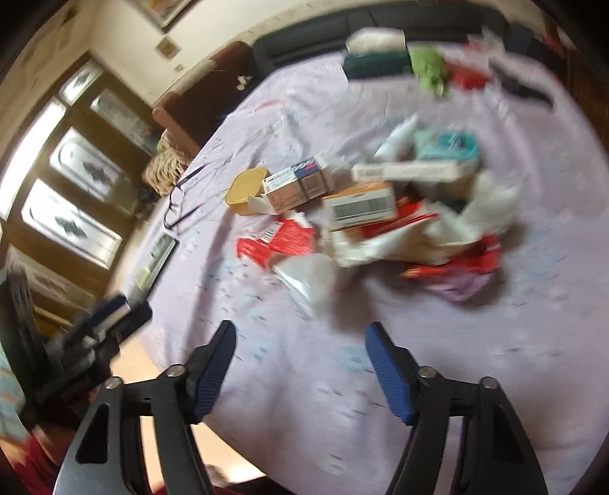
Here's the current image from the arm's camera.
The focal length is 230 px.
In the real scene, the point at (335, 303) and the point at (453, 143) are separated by 21.8 cm, point to point.
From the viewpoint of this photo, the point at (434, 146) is 20.3 cm away.
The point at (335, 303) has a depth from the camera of 20.7 cm.
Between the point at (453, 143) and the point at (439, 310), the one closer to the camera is the point at (439, 310).
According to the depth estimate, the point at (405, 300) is 17.9 cm from the camera.
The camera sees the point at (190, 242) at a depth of 35.8 cm.
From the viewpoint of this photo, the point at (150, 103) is 226.8 cm away.
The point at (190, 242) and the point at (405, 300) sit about 33.1 cm from each other.
